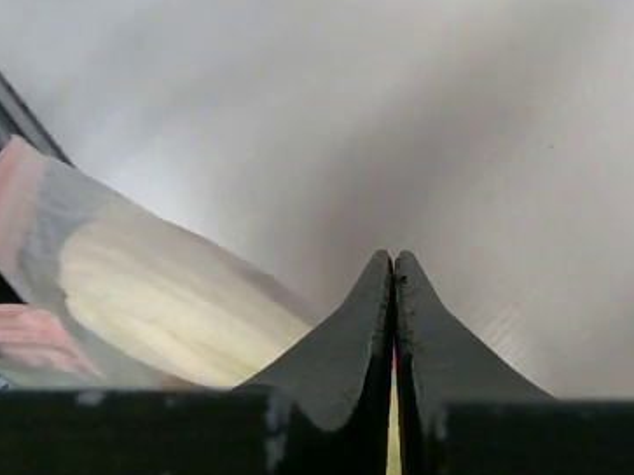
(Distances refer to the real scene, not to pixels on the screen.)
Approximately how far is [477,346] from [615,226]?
31.0 centimetres

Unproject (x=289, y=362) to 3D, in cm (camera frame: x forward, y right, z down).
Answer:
(10.3, -0.4, 1.8)

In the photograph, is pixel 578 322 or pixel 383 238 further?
pixel 383 238

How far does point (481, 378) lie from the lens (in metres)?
0.093

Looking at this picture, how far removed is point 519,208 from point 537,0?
13.7cm

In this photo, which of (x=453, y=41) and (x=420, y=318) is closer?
(x=420, y=318)

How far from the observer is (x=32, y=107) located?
54.1 cm

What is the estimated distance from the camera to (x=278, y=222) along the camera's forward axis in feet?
1.482

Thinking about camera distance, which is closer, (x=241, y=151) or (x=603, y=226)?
(x=603, y=226)

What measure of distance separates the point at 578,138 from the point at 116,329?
0.928ft

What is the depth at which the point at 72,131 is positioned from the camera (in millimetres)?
524

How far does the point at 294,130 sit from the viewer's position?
462 millimetres

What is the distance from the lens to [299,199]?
0.450 m

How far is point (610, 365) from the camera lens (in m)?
0.365

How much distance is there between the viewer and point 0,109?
0.547m

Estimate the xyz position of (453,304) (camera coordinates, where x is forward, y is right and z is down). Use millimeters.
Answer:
(401, 81, 40)

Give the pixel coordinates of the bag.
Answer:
(35, 236)

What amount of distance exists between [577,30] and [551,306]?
0.173 m
